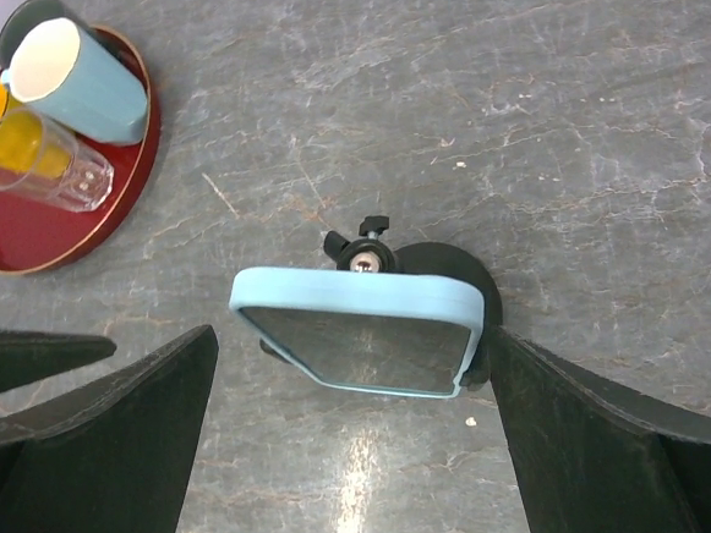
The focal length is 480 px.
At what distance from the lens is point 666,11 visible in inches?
14.54

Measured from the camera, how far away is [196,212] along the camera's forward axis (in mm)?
473

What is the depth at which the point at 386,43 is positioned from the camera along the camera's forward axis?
1.466 feet

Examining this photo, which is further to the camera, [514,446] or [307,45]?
[307,45]

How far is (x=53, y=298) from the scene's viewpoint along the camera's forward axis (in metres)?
0.510

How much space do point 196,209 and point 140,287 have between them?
96 millimetres

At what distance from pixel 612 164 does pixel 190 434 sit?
351 mm

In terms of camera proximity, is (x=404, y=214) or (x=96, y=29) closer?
(x=404, y=214)

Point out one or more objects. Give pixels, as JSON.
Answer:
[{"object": "phone", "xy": [357, 334]}]

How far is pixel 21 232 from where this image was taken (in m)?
0.547

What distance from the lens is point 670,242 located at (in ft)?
1.086

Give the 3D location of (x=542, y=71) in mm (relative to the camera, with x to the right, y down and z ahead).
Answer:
(154, -160, 390)

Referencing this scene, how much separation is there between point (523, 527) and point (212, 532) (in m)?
0.246

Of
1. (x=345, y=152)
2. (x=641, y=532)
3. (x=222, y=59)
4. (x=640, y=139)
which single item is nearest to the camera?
(x=641, y=532)

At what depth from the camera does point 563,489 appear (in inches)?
3.77

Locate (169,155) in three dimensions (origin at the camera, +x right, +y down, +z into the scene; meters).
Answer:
(-0.195, -0.116, 0.503)

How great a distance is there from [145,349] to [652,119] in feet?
1.557

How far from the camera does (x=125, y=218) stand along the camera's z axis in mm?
502
